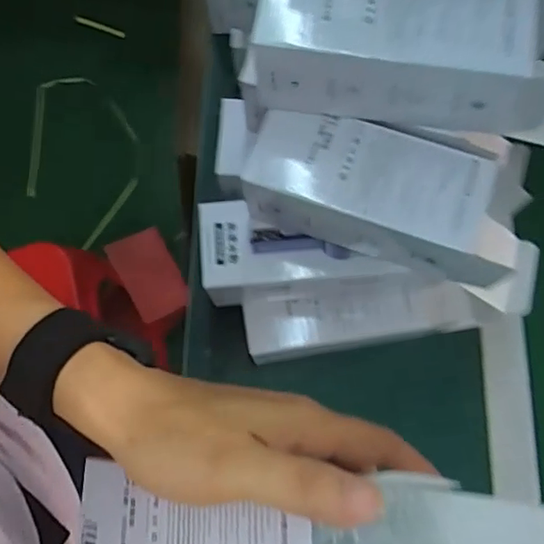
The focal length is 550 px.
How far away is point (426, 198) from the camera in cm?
36.0

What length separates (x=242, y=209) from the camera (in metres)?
0.45

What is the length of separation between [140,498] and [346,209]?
212 mm

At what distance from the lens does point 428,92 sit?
337mm

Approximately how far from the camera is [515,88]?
321 mm

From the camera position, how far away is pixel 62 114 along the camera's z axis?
1578 millimetres

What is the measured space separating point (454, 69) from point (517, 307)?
0.22m

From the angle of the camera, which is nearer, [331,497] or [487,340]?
[331,497]

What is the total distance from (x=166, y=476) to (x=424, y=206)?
0.767ft

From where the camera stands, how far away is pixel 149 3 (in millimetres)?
1396

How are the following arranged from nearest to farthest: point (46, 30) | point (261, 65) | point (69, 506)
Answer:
point (261, 65), point (69, 506), point (46, 30)

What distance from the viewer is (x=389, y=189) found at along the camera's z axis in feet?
1.20

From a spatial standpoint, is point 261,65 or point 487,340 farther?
point 487,340

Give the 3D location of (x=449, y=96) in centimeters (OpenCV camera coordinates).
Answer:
(10.9, -10.8, 33.7)

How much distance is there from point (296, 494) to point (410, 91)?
0.25 meters

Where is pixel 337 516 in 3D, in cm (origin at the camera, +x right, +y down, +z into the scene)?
(2.3, 8.8, 19.7)

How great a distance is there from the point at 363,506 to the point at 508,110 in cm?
26.4

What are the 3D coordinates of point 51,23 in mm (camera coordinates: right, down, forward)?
(-750, -847, 1870)

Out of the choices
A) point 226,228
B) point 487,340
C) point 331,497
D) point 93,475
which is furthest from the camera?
point 487,340

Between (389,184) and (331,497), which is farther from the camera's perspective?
(389,184)

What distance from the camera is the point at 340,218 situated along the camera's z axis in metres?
0.37

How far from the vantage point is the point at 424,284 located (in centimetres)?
46.9
